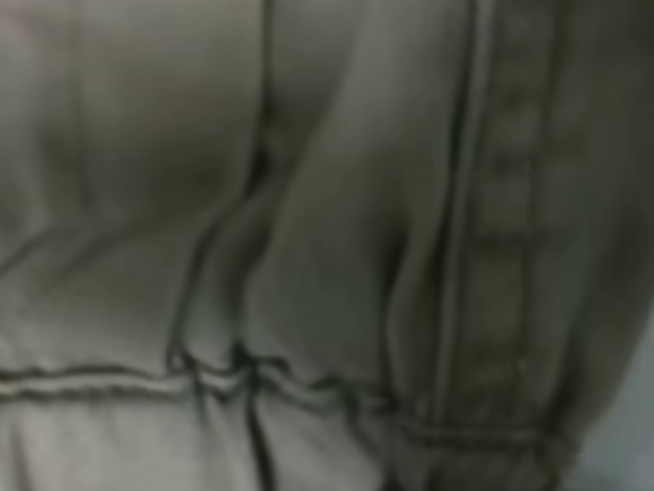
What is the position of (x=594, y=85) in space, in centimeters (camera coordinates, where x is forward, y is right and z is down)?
(9.7, 2.4, -1.4)

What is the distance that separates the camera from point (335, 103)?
10.3 centimetres

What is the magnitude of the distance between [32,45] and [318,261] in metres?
0.03

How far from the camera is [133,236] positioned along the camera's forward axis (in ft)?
0.36

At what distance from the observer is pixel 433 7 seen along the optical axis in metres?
0.10

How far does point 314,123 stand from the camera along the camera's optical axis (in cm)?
10.5

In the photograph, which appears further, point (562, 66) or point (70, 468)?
point (70, 468)

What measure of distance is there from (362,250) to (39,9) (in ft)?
0.12

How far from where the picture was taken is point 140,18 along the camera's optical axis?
104mm

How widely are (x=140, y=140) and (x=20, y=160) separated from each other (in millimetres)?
13

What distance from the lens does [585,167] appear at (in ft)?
0.33

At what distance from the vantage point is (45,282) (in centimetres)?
11.2

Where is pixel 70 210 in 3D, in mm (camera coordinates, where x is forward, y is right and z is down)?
(111, -25, -3)

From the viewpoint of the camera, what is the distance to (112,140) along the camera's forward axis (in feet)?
0.35

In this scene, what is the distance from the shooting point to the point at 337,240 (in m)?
0.10

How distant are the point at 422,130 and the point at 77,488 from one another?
0.178 ft

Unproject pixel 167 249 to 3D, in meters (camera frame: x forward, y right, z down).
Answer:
(0.109, -0.016, 0.000)

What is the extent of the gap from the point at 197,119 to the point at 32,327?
1.09 inches
